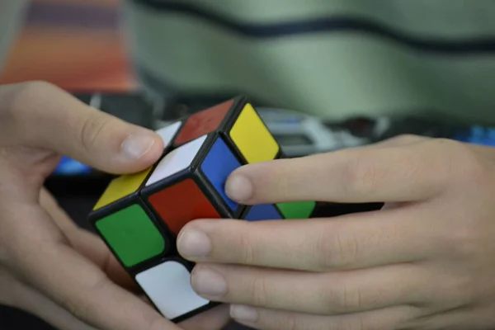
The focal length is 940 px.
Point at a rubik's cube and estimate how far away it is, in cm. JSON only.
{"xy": [185, 200], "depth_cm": 32.5}
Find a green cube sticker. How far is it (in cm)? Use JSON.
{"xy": [131, 235], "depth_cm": 33.7}
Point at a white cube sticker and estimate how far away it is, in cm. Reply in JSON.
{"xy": [171, 289], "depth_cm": 34.3}
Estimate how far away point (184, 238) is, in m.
0.32
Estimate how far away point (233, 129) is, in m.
0.34
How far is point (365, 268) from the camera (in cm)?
33.5
